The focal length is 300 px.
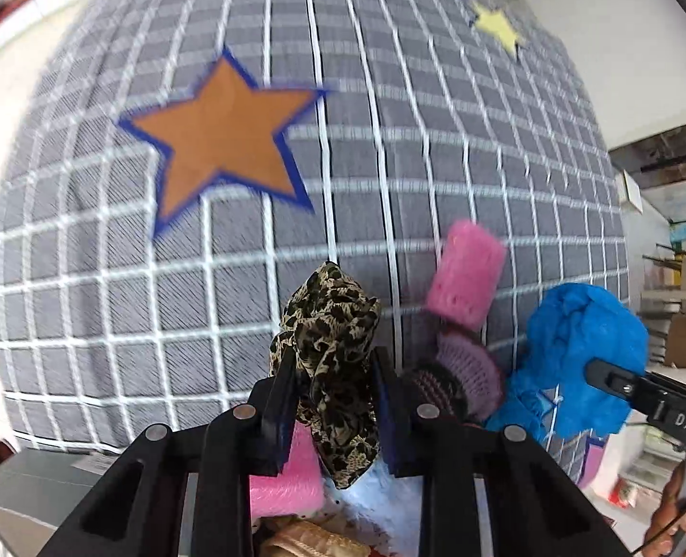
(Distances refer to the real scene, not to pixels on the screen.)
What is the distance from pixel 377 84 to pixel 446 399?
20.1cm

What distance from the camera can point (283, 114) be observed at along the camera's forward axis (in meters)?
0.155

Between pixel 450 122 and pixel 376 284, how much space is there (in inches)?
5.21

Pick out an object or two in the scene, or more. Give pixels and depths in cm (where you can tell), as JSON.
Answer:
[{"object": "white grid", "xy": [101, 290], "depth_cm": 12.5}, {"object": "leopard-print scarf", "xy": [330, 338], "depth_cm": 9.8}, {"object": "pink fuzzy block", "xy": [466, 273], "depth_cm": 16.7}, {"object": "pale yellow star", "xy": [497, 26]}]

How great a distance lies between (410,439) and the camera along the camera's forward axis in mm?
67

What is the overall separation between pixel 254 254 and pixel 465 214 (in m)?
0.133

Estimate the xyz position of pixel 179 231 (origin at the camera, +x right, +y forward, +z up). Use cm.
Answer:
(-8.7, 13.9, 2.5)

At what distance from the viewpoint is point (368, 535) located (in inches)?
5.89

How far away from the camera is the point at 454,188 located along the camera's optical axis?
17.8 cm

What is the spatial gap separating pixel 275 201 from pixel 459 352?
132mm

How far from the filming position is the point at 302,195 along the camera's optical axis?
155 mm

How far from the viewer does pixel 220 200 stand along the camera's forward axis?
0.145m

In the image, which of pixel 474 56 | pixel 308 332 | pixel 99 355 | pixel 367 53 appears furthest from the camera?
pixel 474 56

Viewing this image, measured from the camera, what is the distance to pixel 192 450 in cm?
6.2

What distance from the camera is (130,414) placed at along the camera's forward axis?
12.4 cm

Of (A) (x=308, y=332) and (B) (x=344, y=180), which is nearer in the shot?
(A) (x=308, y=332)

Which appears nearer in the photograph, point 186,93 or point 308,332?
point 308,332

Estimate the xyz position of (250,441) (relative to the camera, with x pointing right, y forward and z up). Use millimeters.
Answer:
(-24, 67, -43)
